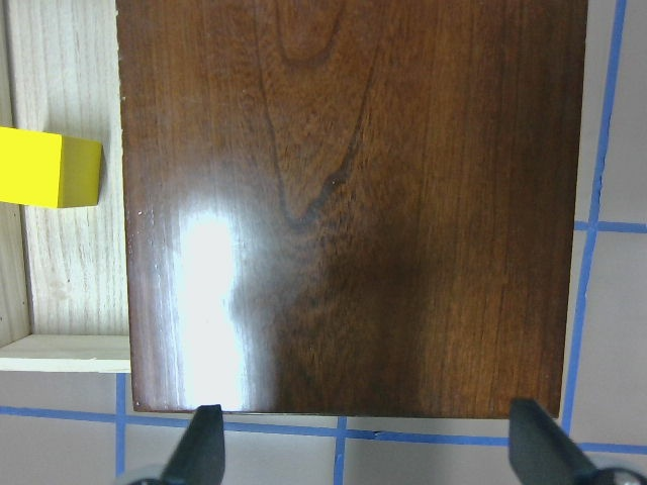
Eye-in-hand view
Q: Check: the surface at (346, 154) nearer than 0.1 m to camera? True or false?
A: False.
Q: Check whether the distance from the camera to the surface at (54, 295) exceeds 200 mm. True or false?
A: True.
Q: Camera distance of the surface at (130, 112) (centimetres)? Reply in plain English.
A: The surface at (130, 112) appears at a camera distance of 24.1 cm.
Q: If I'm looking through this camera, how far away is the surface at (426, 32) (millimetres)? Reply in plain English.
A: The distance from the camera to the surface at (426, 32) is 236 mm.
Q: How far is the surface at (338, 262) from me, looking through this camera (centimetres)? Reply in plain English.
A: Relative to the camera, the surface at (338, 262) sits at a depth of 25.8 cm.
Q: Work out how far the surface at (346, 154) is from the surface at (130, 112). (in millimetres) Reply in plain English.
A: Taking depth into account, the surface at (346, 154) and the surface at (130, 112) are 113 mm apart.
